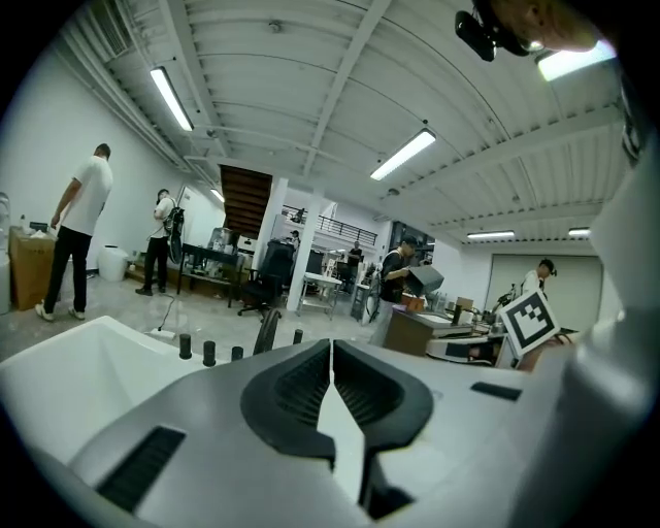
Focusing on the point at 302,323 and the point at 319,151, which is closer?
the point at 319,151

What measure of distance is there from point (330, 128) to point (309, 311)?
336.0cm

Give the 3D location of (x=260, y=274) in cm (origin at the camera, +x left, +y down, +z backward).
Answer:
(147.8, 22.7, -320.0)

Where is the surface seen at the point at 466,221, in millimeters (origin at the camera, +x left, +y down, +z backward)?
(-3582, -1126, -3204)

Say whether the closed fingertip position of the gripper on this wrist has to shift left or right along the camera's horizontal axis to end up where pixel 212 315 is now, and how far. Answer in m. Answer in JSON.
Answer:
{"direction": "left", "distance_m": 1.679}

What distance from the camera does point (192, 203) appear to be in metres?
3.68

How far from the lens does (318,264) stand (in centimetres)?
369.9

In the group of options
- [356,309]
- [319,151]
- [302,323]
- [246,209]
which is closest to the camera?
[319,151]

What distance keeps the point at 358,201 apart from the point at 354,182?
1.538ft

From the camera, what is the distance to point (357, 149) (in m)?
2.17

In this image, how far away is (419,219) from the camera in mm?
4077

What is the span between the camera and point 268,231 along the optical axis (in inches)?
145.22

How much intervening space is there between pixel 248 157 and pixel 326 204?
3374 mm

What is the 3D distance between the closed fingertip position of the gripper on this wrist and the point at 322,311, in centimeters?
356.4

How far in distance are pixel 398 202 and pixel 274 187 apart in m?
3.00

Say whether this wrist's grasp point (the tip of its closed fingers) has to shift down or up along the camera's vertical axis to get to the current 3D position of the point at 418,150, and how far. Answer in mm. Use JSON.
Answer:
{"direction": "up", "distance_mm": 1438}

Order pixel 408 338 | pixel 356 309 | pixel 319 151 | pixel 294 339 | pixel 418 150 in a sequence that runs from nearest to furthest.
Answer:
pixel 294 339
pixel 408 338
pixel 418 150
pixel 319 151
pixel 356 309

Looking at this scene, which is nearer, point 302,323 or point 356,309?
point 302,323

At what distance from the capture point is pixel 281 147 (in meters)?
2.42

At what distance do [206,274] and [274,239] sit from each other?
158.2 centimetres

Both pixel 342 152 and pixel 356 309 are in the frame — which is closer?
pixel 342 152

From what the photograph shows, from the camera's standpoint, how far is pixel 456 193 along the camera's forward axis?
7.872 feet

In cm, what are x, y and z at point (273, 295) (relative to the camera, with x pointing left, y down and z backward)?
(84.6, 47.9, -229.4)

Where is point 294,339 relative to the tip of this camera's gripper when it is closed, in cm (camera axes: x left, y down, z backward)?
(13.4, 22.4, -42.3)

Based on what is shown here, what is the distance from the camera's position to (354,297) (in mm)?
3725

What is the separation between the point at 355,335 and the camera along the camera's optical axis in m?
2.52

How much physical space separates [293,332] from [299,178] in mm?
2981
